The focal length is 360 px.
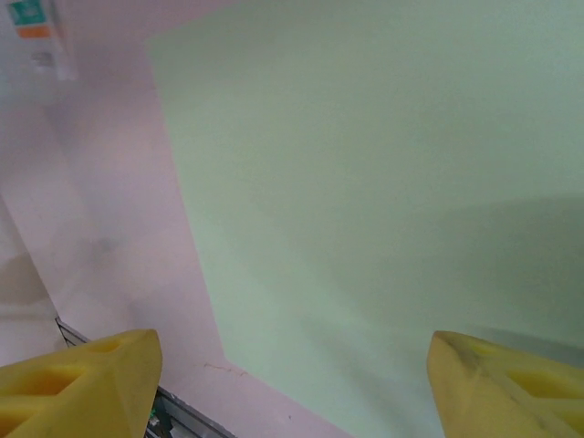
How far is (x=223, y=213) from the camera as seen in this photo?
0.181 m

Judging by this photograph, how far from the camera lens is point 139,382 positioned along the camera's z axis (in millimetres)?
83

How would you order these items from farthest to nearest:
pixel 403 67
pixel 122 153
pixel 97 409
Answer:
1. pixel 122 153
2. pixel 403 67
3. pixel 97 409

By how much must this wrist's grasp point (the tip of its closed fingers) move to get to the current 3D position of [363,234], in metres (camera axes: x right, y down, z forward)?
(0.025, -0.028, 0.034)

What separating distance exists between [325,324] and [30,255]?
25.84 inches

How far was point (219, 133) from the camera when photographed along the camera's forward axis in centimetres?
16.0

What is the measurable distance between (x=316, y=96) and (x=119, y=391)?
0.100 meters

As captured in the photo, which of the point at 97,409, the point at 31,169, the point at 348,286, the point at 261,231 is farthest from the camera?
the point at 31,169

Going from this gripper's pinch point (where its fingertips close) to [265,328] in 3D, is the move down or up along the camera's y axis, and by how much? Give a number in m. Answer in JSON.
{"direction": "down", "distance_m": 0.025}

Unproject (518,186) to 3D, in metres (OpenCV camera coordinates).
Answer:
(0.058, -0.008, 0.090)

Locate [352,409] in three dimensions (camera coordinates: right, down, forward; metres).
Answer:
(0.030, 0.090, 0.169)

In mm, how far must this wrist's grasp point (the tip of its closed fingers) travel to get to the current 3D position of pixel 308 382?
105

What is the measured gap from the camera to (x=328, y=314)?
155 millimetres

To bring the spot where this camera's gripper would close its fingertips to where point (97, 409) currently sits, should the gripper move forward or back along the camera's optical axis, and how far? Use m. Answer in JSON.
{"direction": "back", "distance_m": 0.028}

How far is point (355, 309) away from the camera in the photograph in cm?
14.4

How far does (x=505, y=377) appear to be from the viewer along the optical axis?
2.64 inches

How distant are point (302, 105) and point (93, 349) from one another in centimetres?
9.6

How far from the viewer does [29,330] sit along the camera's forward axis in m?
0.640

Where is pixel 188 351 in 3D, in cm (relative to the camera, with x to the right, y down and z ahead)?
(-8.0, 10.5, 28.2)

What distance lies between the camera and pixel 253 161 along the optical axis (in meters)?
0.152

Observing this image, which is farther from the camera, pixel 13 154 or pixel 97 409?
pixel 13 154

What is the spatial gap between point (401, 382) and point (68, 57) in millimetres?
272

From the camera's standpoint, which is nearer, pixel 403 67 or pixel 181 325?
pixel 403 67

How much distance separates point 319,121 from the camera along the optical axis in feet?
0.403

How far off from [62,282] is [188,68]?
48.7cm

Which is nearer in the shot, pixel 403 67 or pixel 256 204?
pixel 403 67

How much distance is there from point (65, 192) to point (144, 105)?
0.215 meters
